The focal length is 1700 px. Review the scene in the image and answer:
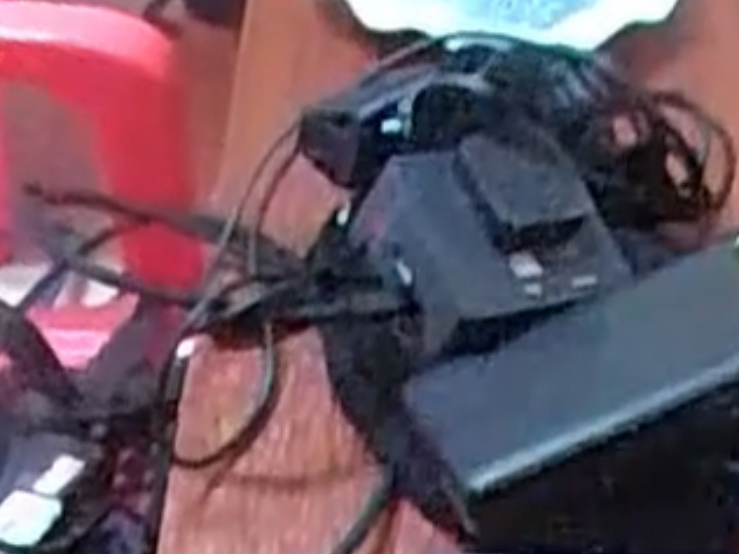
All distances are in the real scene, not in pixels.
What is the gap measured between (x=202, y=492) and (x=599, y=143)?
212 mm

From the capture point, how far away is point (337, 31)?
0.851 m

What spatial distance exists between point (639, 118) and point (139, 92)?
0.344m

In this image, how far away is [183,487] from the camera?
1.960 ft

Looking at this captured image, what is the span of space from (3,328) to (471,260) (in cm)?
37.2

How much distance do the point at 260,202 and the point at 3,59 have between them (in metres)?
0.254

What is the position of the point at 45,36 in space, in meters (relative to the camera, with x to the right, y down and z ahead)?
(-0.167, -0.124, 0.889)

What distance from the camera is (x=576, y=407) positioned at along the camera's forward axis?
56.4cm

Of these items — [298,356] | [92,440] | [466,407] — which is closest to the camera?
[466,407]

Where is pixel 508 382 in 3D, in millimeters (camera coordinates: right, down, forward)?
(48, 36, 584)

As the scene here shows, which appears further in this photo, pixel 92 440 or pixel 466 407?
pixel 92 440

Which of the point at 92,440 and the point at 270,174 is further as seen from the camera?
the point at 92,440

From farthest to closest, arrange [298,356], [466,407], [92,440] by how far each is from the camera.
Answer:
1. [92,440]
2. [298,356]
3. [466,407]

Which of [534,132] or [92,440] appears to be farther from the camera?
[92,440]

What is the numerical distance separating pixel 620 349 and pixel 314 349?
122 mm

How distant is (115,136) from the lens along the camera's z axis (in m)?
0.973

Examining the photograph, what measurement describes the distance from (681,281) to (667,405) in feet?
0.189

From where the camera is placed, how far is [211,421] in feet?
2.062

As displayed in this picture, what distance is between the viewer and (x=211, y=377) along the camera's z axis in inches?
25.24

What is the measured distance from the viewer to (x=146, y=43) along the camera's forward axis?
899 millimetres

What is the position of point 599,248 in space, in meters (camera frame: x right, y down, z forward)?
(0.084, -0.010, 0.613)

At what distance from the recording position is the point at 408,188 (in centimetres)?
62.9

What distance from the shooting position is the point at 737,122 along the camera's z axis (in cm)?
77.9
